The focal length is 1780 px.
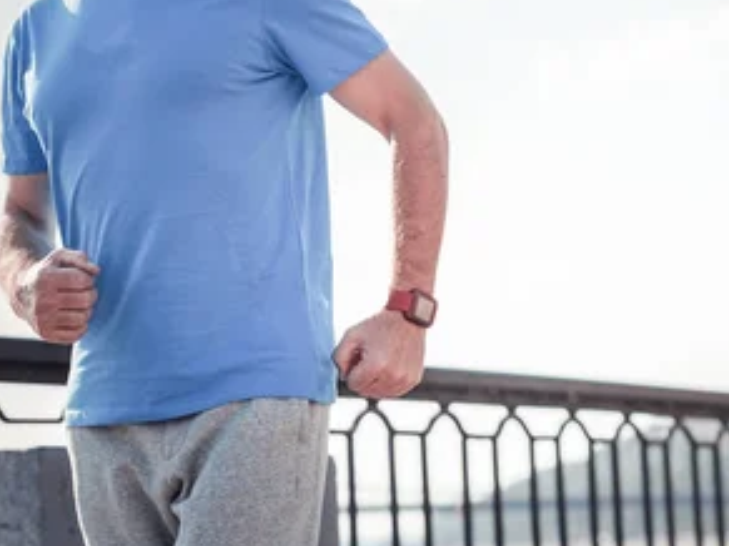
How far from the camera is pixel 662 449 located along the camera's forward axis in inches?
214

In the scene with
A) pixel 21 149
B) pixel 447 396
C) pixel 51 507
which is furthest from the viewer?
pixel 447 396

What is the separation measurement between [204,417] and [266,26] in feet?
1.57

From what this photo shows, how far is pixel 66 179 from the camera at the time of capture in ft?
7.26

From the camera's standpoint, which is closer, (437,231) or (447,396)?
(437,231)

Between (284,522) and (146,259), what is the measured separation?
1.14 feet

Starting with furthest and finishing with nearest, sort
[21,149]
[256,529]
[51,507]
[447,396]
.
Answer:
[447,396] > [51,507] > [21,149] > [256,529]

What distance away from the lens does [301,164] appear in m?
2.18

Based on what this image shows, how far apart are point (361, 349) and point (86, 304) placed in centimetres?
32

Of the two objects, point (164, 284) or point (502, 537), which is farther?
point (502, 537)

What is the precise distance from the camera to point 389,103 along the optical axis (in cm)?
215

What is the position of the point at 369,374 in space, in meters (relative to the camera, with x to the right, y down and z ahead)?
(0.01, 0.11, 2.02)

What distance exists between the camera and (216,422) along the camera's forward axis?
6.57 ft

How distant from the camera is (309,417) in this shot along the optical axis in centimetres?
206

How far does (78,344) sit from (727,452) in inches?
202

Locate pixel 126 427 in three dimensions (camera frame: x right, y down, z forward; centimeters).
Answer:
(-28, 18, 208)

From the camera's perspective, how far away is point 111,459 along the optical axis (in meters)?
2.09

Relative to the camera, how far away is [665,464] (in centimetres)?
541

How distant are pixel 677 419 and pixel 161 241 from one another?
3.48 metres

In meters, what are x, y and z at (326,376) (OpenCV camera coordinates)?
(-0.04, 0.12, 2.10)

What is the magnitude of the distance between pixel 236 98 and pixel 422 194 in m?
0.25

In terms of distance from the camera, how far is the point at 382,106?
7.05 feet

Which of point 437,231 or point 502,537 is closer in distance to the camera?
point 437,231
